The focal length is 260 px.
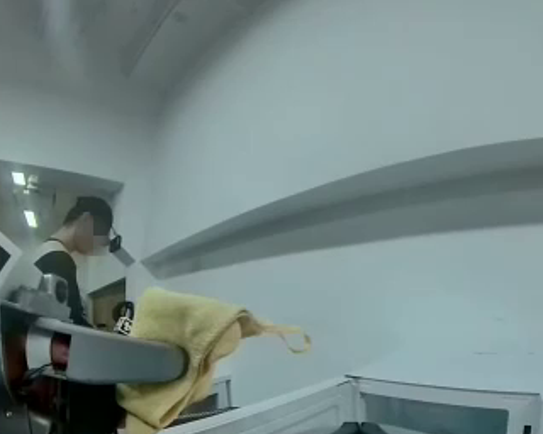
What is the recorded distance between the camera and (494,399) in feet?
0.696

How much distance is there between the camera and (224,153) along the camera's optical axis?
131.9 cm

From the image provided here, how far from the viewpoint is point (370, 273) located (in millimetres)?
743

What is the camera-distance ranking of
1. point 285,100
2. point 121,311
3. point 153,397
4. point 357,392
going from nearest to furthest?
point 153,397
point 357,392
point 285,100
point 121,311

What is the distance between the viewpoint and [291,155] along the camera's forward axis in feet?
3.063

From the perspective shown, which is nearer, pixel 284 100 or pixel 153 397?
pixel 153 397

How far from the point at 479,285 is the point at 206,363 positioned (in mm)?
660

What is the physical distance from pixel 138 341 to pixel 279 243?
37.28 inches

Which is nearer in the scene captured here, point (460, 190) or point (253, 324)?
point (253, 324)

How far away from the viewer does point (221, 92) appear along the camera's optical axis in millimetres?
1610

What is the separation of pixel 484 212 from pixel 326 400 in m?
0.615

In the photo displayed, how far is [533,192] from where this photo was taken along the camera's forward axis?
45.0 cm

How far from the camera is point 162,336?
172 mm

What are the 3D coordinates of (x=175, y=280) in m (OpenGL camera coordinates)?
(-0.690, -0.416, -1.833)

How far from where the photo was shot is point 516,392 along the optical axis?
0.191m

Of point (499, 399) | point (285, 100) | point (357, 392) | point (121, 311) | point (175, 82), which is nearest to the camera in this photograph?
point (499, 399)

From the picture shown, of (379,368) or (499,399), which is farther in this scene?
(379,368)

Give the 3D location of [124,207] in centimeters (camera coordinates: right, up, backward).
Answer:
(-122.0, 12.3, -220.2)

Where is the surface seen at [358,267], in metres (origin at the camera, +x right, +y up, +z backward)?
(0.276, -0.154, -0.781)

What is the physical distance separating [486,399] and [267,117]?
1178mm

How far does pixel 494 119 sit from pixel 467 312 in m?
0.492

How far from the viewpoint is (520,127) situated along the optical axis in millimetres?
405

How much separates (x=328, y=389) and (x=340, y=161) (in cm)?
61.0
